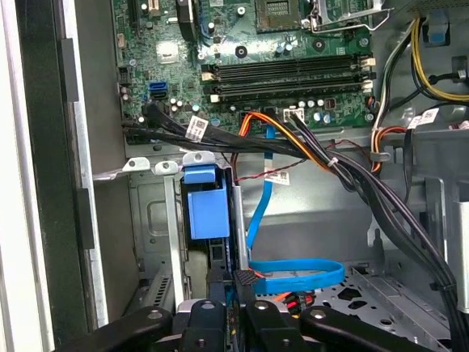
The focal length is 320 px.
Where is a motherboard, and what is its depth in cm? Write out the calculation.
Position in the image: (218, 42)
Endpoints: (116, 48), (370, 48)
Apparent size = 370 - 116 = 254 px
True size ~ 24.6 cm
Distance from the camera = focal length * true size / apparent size = 320 * 24.6 / 254 = 31.0 cm
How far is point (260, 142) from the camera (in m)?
0.255
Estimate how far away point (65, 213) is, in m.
0.160
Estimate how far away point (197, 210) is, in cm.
17.5
